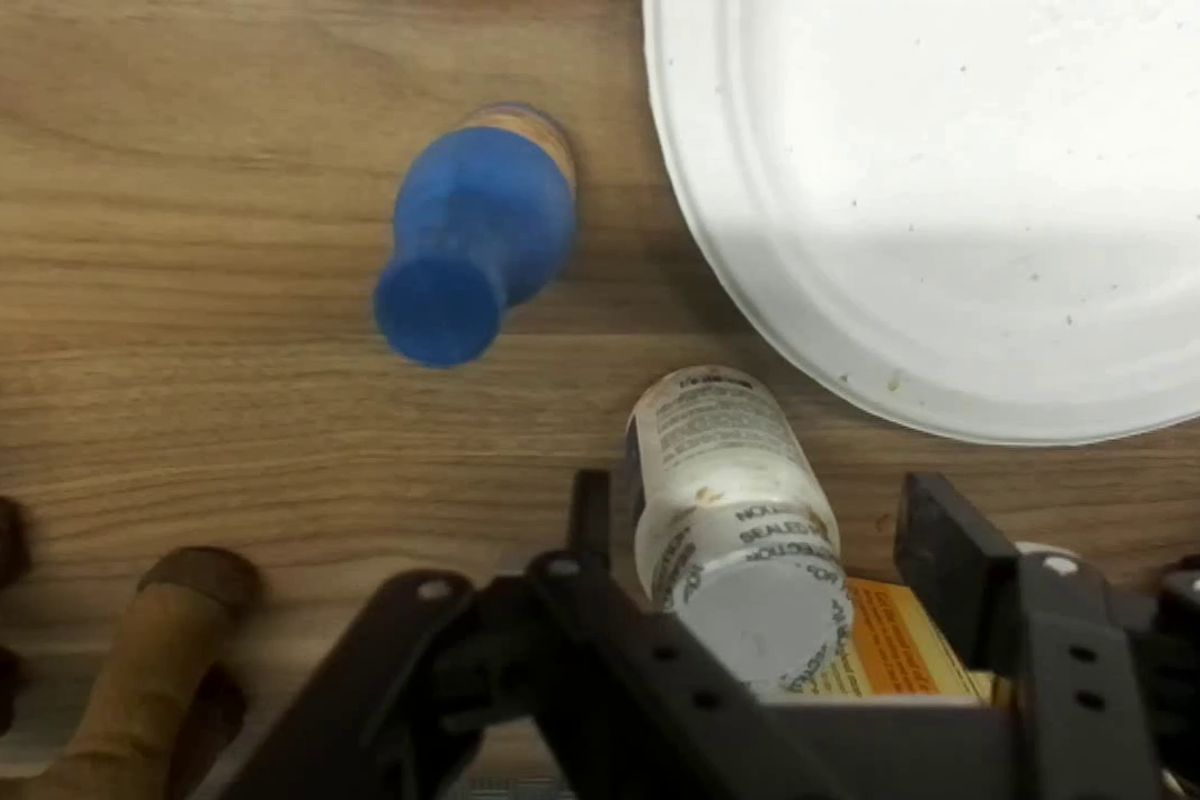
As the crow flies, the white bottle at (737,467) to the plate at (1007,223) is 105 mm.
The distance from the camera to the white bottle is 173 mm.
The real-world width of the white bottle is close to 43 mm.
